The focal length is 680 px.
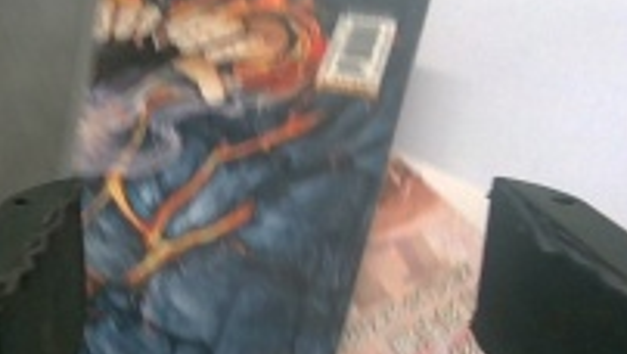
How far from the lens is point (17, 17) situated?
121mm

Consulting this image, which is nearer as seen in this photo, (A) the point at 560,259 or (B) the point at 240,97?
(A) the point at 560,259

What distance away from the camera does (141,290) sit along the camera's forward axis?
166mm

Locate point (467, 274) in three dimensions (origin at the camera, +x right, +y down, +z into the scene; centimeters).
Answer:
(3.9, 2.5, 18.0)

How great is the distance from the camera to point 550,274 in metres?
0.087

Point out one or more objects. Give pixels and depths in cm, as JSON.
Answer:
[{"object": "dark flame-patterned cover", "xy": [221, 265], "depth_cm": 17.1}]

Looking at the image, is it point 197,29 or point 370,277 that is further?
point 197,29

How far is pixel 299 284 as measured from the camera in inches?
6.63

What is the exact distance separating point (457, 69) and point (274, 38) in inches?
3.10

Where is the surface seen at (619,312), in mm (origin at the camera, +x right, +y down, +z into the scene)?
(32, 14, 76)

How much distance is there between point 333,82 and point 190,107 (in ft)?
0.152

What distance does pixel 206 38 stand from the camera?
23.5cm

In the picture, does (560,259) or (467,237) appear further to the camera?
(467,237)

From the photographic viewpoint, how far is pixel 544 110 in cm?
25.6

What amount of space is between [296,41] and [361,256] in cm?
9.0

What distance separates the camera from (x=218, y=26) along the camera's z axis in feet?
0.788

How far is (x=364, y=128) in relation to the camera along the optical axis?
204 millimetres

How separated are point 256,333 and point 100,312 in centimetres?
3.9
